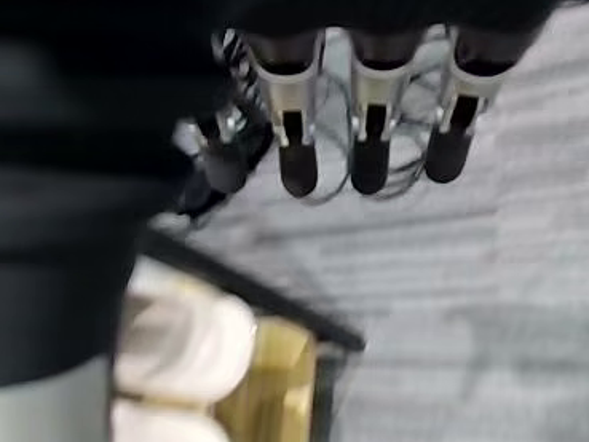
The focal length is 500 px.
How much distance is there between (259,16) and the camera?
0.276 feet

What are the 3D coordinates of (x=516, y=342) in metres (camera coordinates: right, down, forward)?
(0.276, 0.151, 0.597)

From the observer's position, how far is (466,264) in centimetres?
66.5

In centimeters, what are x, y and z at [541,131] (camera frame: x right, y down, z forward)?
(34.4, -12.4, 68.7)

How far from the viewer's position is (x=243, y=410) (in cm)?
61.0

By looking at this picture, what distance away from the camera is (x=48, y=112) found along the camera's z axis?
0.05 m

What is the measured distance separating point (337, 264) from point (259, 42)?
0.66 m

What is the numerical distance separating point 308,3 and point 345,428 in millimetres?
658

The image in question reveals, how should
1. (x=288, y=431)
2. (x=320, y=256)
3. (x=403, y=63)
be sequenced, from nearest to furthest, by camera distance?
(x=403, y=63), (x=288, y=431), (x=320, y=256)

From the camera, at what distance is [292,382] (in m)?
0.60

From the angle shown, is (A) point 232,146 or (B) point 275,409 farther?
(B) point 275,409

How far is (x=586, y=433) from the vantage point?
20.73 inches

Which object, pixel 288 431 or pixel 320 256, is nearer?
pixel 288 431

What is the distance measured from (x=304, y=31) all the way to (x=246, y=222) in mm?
795

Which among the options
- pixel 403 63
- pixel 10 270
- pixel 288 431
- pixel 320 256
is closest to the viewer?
pixel 10 270

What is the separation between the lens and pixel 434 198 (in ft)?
2.38

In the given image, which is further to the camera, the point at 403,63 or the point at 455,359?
the point at 455,359

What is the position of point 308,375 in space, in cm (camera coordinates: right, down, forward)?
(1.7, 19.0, 60.2)

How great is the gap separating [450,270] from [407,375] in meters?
0.15

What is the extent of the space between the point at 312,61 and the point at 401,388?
0.58 m

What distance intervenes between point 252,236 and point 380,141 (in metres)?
0.69

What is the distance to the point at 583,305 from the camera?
57.7 cm

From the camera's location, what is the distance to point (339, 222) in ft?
2.59
